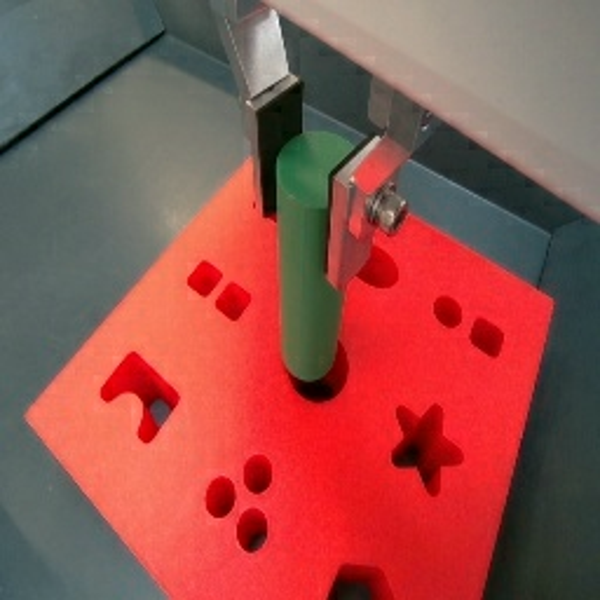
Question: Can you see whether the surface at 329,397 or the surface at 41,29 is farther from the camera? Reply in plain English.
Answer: That's the surface at 41,29.

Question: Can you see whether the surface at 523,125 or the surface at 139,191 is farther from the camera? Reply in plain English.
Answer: That's the surface at 139,191.

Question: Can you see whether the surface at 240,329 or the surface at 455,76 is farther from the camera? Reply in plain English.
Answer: That's the surface at 240,329.

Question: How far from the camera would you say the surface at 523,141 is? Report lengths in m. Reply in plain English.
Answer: Depth: 0.063 m.

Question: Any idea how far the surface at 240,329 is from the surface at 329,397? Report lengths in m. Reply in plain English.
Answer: About 0.072 m.

